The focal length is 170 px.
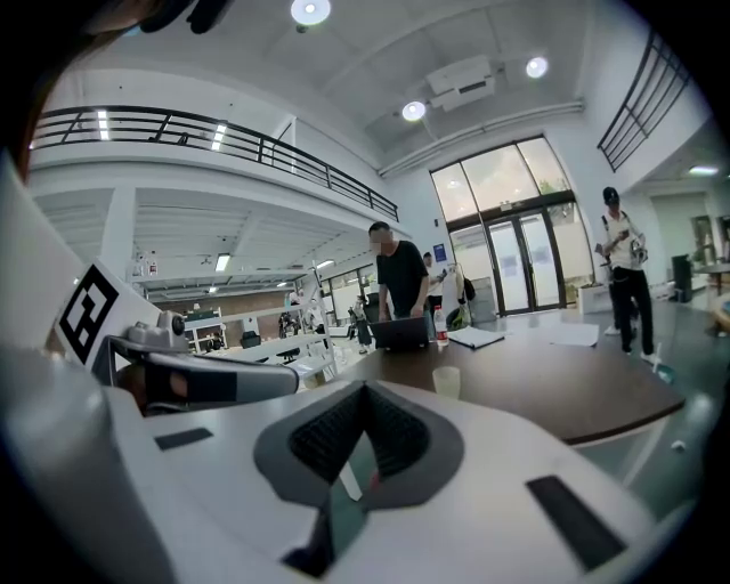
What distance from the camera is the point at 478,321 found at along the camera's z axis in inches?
139.98

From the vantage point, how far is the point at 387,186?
438.1cm

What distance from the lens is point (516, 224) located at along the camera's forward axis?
9.817 feet

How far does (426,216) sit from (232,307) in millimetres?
6475

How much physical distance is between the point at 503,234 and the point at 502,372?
13.629 ft

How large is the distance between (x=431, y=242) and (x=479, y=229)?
3.946 feet

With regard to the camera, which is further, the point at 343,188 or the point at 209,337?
the point at 209,337

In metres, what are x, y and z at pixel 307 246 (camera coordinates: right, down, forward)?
(-1.349, -1.073, 3.722)

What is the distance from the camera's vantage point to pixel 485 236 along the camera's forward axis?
11.298 ft

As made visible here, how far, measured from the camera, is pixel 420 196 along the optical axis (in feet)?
13.086

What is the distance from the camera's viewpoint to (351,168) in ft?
10.793

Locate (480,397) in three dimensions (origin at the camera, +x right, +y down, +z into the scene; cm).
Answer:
(32.5, 29.6, 39.5)

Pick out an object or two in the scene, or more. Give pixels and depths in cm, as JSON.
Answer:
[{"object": "cup", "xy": [446, 380], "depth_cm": 40.1}]

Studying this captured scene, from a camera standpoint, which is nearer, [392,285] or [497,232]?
[392,285]

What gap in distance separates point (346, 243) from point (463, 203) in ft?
10.057

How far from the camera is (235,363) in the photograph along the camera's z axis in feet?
0.313

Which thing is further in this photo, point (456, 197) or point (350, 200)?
point (456, 197)

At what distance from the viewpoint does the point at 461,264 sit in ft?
12.618
